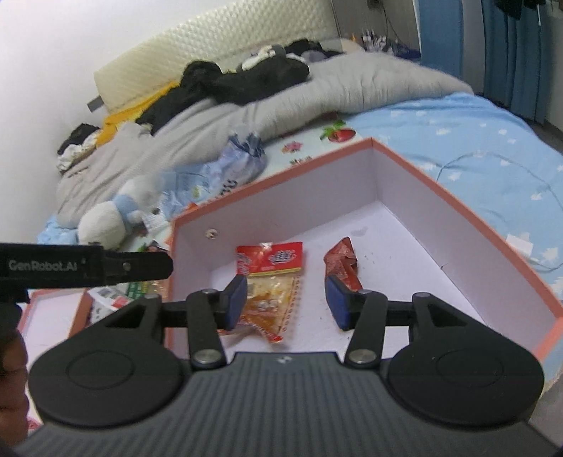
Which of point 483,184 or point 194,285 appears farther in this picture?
point 483,184

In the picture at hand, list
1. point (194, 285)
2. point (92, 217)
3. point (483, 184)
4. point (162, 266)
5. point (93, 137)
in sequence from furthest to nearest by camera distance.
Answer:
point (93, 137)
point (92, 217)
point (483, 184)
point (194, 285)
point (162, 266)

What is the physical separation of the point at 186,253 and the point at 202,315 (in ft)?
0.938

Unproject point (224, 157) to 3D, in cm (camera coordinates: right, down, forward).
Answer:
(-11.6, -14.4, 51.9)

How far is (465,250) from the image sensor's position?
0.226 metres

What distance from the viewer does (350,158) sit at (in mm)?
358

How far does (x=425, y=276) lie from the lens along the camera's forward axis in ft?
0.969

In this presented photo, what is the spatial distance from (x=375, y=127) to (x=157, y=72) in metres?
1.662

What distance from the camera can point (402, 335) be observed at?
0.241 m

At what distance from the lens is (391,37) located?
143.4cm

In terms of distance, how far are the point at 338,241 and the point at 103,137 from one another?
1.775m

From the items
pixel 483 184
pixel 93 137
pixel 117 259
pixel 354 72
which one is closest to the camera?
pixel 117 259

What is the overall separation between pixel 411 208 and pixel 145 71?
76.32 inches

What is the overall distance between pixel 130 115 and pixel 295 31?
4.131ft

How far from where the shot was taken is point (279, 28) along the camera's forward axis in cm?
142.0

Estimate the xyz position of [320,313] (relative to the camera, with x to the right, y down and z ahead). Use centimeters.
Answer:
(4.8, 10.5, 31.2)

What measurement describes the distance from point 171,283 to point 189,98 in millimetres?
753

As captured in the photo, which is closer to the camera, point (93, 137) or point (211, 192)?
point (211, 192)

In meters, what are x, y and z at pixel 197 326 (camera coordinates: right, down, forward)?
(-0.025, 0.029, 0.072)

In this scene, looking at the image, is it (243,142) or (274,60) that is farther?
(274,60)

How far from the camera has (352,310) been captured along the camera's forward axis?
94 mm

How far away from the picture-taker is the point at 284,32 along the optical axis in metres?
1.443

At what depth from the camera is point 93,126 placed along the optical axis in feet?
5.357
